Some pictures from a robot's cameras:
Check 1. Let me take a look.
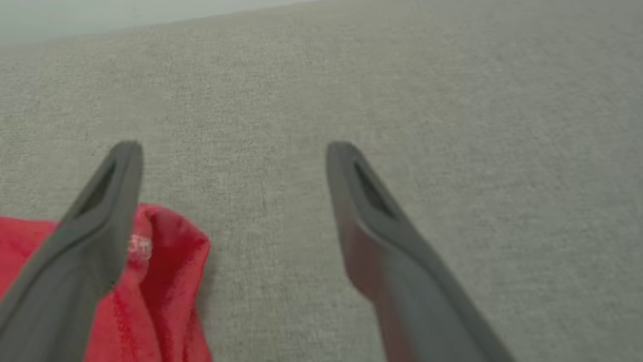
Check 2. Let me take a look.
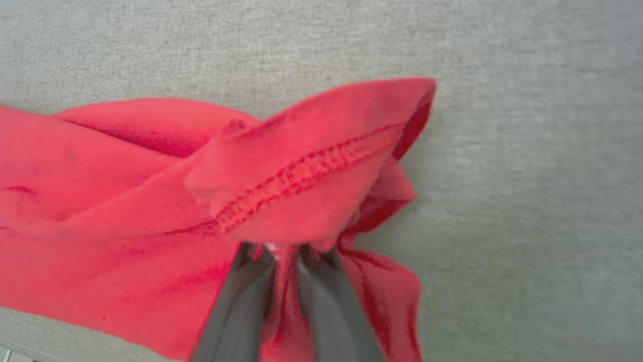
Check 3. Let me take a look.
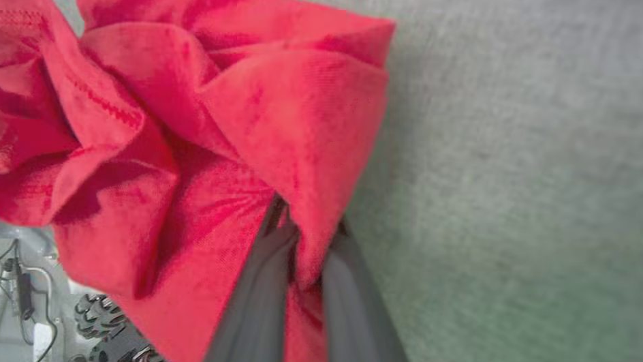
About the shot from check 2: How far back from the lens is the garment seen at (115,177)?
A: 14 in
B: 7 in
B
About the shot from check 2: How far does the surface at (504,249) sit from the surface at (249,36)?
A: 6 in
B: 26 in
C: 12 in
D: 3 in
A
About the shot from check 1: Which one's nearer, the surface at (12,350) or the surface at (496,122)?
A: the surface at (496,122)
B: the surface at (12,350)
B
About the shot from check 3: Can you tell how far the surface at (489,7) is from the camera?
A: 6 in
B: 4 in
B
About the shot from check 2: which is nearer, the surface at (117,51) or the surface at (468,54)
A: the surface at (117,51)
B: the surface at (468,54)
B
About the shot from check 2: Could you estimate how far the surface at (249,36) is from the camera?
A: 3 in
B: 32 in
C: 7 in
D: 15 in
C
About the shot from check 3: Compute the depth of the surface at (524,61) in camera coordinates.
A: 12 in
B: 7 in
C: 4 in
C
